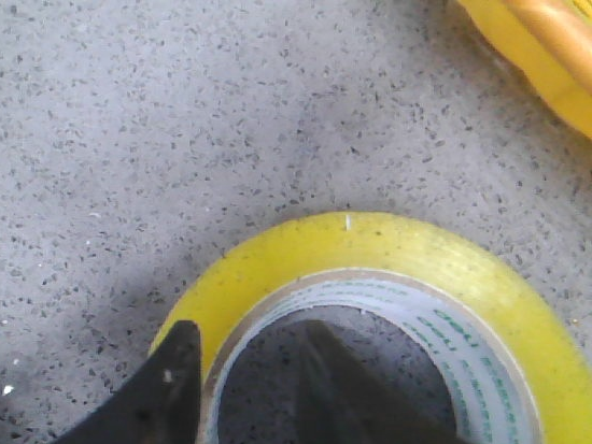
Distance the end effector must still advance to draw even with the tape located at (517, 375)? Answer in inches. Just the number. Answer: 0.4
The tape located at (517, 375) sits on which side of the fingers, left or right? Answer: right
